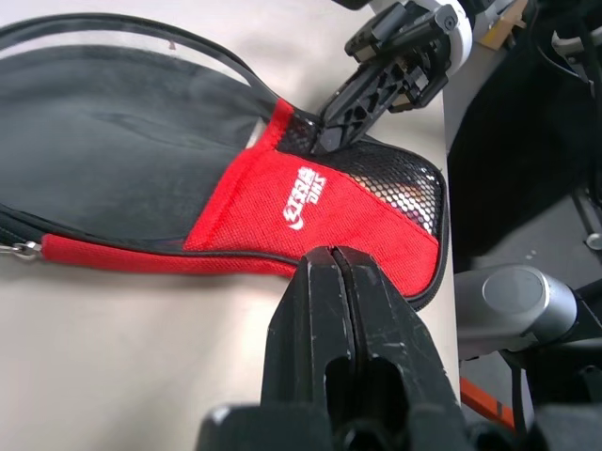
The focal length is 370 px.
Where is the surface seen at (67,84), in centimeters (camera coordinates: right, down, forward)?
(-12.9, -7.9, 20.2)

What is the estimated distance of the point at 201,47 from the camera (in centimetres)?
24.4

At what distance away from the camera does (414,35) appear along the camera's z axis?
19.6 centimetres

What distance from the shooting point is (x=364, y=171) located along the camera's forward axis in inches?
8.97

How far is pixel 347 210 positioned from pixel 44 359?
15.4 cm

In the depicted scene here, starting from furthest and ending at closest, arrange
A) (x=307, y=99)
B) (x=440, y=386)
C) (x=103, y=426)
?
(x=307, y=99), (x=103, y=426), (x=440, y=386)

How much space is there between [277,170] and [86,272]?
106 millimetres

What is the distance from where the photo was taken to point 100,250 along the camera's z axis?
0.503 feet

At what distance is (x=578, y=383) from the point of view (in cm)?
31.5

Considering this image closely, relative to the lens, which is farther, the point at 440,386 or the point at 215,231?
the point at 215,231

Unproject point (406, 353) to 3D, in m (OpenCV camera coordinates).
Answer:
(0.018, 0.021, 0.061)

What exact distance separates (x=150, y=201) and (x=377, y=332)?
0.479ft

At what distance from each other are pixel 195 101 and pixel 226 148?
42 millimetres

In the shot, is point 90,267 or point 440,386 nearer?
point 440,386

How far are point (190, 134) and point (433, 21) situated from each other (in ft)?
0.473

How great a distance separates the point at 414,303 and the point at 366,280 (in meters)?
0.131

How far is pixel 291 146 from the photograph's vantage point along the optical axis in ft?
0.740

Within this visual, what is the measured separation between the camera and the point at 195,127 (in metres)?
0.218

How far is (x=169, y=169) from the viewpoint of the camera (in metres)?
0.193

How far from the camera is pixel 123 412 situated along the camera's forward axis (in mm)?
140

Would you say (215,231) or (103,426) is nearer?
(103,426)

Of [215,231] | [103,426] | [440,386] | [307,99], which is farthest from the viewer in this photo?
[307,99]

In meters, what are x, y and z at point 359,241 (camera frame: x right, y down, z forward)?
(0.032, 0.008, 0.199)
